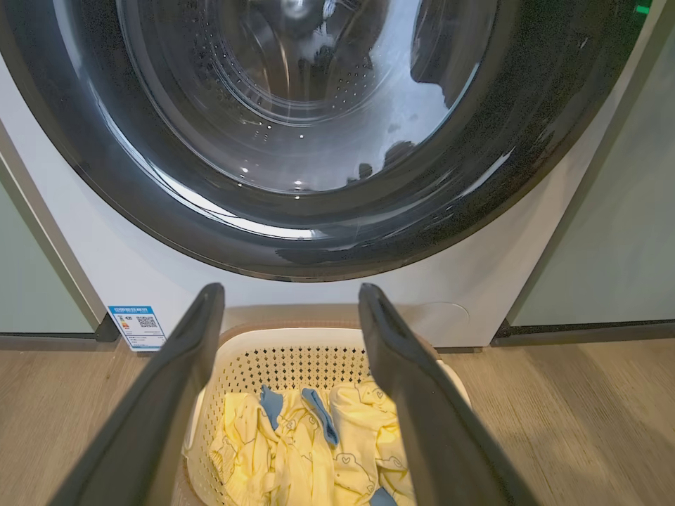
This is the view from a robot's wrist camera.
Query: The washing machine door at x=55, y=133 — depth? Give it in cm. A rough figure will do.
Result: 27 cm
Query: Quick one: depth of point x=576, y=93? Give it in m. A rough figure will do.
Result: 0.28 m
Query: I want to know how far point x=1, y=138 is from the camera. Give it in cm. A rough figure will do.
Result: 31 cm
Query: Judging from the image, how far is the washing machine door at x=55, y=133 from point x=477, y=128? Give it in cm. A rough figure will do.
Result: 38 cm
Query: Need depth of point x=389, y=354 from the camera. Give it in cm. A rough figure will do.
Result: 8 cm
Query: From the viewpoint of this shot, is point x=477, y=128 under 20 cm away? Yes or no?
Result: No
